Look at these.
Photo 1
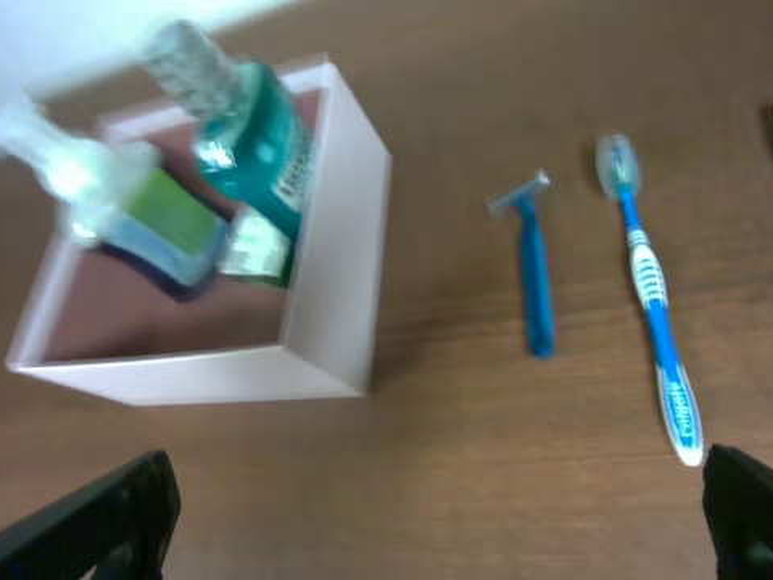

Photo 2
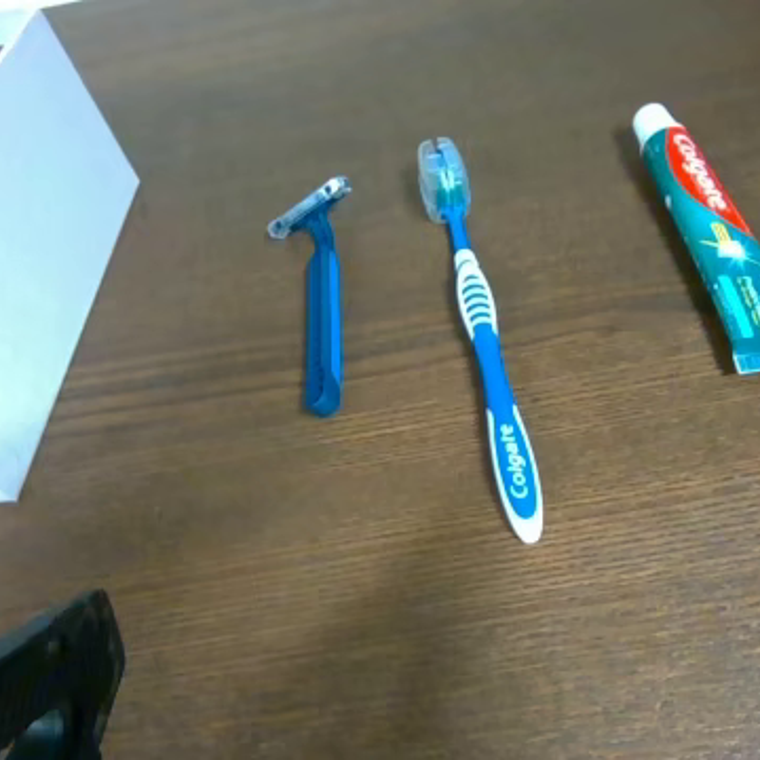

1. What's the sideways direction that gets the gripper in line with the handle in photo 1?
Right.
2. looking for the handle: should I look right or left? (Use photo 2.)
Right.
